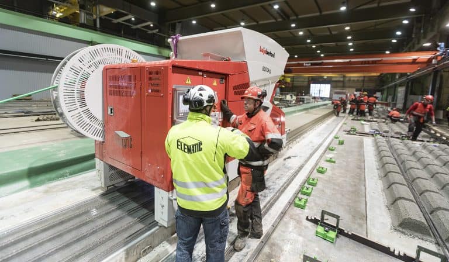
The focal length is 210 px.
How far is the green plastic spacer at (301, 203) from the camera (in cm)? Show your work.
Opposite edges: (294, 200), (306, 204)
Physical size: about 17.7 cm
Size in pixels = sqrt((306 - 294)^2 + (204 - 200)^2) = 13 px
Depth = focal length * physical size / size in pixels = 210 * 17.7 / 13 = 285.9 cm
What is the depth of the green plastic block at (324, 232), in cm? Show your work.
Opposite edges: (315, 229), (336, 237)
Physical size: about 23.9 cm
Size in pixels = sqrt((336 - 315)^2 + (237 - 229)^2) = 22 px
Depth = focal length * physical size / size in pixels = 210 * 23.9 / 22 = 228.1 cm
